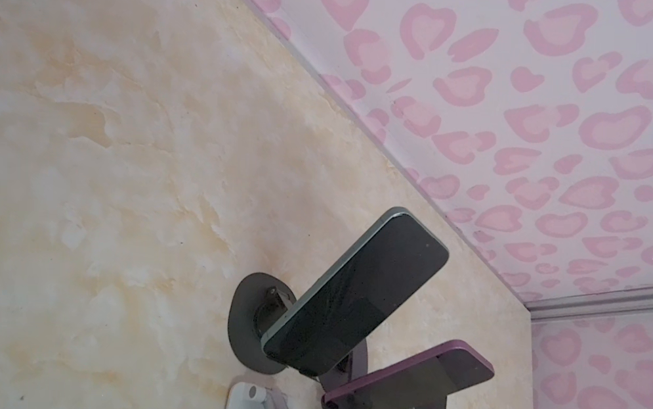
foreground pick, point (178, 79) vs point (539, 381): point (178, 79)
foreground pick, point (130, 274) vs point (255, 213): point (130, 274)
foreground pick, point (563, 146) vs point (648, 258): point (563, 146)
point (221, 22) distance from viewpoint (mm): 446
true distance point (178, 79) to point (130, 274) (mm): 168
estimated 3D distance, point (255, 213) to point (221, 22) (mm): 183
